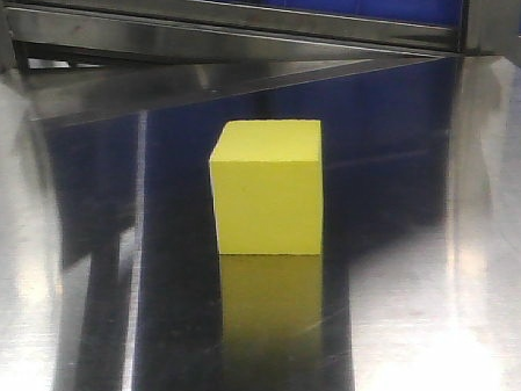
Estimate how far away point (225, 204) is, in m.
0.317
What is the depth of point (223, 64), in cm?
72.9
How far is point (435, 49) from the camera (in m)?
0.780
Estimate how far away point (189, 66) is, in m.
0.726
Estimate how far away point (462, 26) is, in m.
0.757
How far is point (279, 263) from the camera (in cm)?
32.9
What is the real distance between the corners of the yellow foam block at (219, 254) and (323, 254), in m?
0.059
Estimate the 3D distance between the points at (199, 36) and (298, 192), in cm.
46.2
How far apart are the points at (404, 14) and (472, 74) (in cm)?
13.1
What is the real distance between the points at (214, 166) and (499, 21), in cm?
53.0
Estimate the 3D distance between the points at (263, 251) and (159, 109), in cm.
50.9
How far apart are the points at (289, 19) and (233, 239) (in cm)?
48.8
